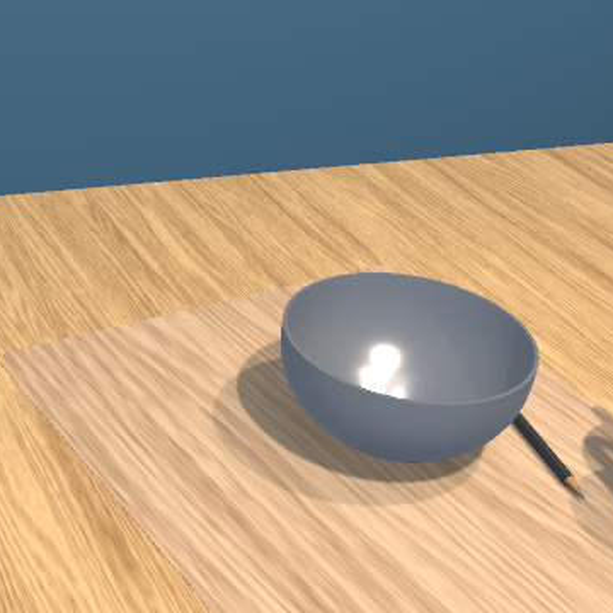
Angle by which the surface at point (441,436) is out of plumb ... 13 deg
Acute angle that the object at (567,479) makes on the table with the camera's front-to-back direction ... 23 deg
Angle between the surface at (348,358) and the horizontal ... 44 deg
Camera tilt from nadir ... 62 deg
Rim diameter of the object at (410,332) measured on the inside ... 14.4 centimeters
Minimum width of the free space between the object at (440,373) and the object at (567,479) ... 2.6 centimeters
